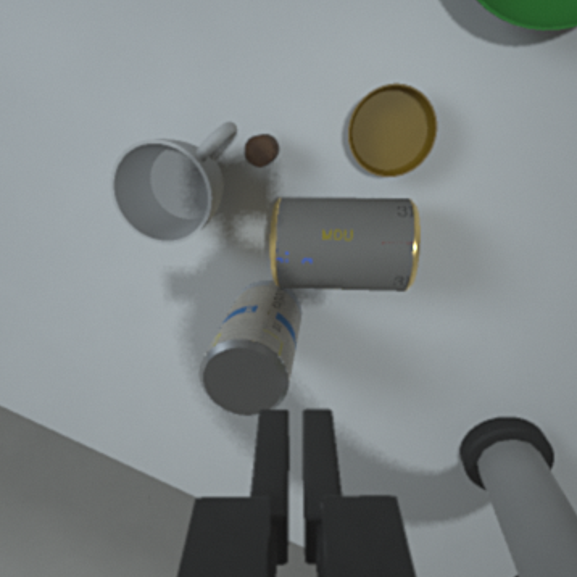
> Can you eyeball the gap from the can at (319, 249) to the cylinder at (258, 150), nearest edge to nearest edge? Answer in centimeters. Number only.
2.7
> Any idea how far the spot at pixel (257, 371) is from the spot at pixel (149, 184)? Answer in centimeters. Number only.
19.2
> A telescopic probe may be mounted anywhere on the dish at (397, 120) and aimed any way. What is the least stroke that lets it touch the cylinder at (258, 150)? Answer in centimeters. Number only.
5.7
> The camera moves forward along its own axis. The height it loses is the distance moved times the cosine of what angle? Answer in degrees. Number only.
23
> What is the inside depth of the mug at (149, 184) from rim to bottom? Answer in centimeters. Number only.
5.4
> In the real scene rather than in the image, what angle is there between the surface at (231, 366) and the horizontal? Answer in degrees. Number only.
0
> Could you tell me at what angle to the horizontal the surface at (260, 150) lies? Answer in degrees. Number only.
0
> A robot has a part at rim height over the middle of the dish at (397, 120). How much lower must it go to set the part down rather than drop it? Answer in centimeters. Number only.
1.7
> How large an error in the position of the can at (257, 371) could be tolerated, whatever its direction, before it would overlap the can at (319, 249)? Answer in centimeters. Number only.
1.3
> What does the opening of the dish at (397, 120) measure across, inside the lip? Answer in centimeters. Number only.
6.4
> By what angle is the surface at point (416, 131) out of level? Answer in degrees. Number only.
0
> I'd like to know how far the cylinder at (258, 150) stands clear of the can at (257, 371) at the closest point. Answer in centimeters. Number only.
10.6
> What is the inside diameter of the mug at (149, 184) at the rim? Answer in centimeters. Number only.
7.2
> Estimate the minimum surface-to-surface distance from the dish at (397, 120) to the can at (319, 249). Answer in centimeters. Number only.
1.6
